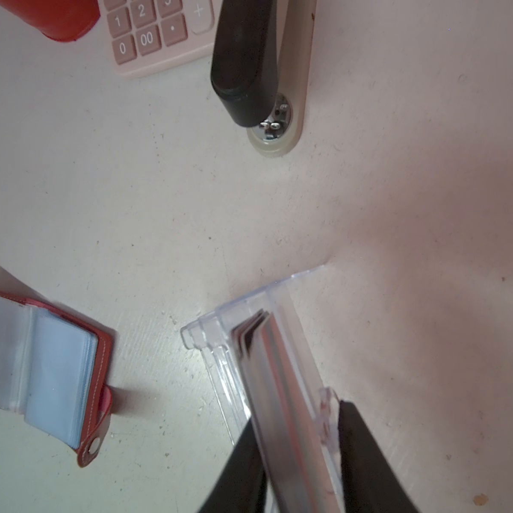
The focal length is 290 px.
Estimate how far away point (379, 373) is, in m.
0.178
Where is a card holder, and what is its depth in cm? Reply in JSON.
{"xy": [32, 357], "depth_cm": 25.5}
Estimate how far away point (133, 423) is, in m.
0.234
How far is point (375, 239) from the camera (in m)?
0.176
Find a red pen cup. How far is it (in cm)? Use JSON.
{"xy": [63, 20], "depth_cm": 22.2}
